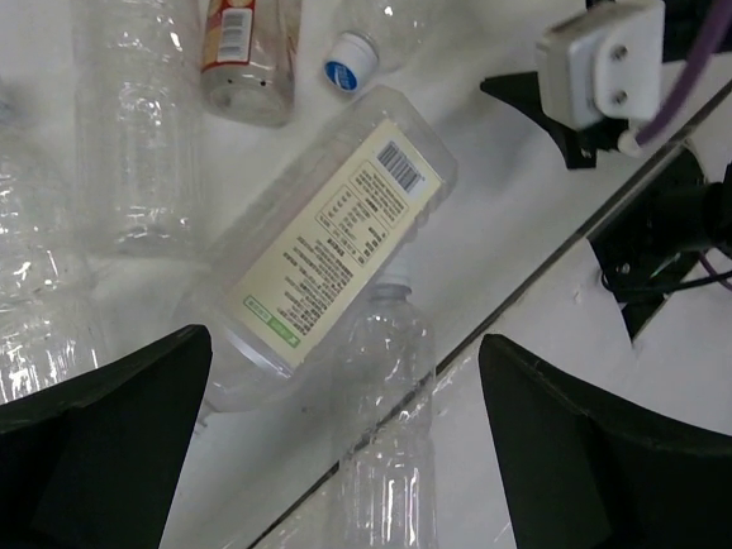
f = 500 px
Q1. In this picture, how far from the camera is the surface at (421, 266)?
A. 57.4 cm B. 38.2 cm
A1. B

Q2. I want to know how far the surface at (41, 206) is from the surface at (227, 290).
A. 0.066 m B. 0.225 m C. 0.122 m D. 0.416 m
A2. C

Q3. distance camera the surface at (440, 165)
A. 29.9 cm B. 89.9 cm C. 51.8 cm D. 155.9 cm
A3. A

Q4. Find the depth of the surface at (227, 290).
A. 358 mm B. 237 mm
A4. B

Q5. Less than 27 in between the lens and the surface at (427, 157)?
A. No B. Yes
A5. B

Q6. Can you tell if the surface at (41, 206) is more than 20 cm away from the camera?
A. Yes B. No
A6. A

